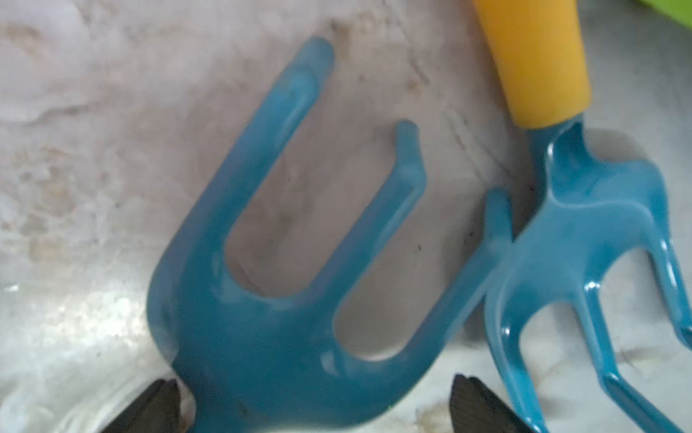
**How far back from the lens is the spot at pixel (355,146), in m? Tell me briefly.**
It's 0.095 m away.

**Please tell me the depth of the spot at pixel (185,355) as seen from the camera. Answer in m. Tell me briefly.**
0.081 m.

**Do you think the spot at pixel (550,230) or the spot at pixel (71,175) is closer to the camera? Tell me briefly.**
That would be the spot at pixel (71,175).

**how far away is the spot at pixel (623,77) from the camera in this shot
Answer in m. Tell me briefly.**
Looks like 0.107 m.

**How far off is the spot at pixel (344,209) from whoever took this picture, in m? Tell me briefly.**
It's 0.099 m away.

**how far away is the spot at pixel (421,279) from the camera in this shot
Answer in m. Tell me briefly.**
Close to 0.111 m.

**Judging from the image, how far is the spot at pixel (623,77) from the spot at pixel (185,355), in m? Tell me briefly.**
About 0.141 m apart.

